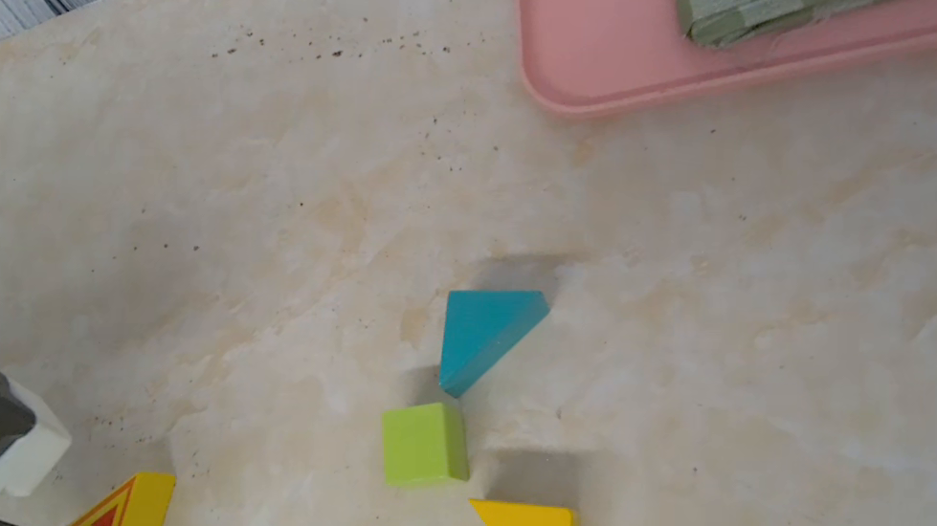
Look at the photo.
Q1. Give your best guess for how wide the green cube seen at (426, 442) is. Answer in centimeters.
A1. 3.4 cm.

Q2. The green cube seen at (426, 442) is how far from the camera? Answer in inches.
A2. 10.6 in.

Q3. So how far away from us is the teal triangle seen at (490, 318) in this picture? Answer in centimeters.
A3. 27.5 cm.

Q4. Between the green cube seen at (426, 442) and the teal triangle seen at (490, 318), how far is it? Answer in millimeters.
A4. 56 mm.

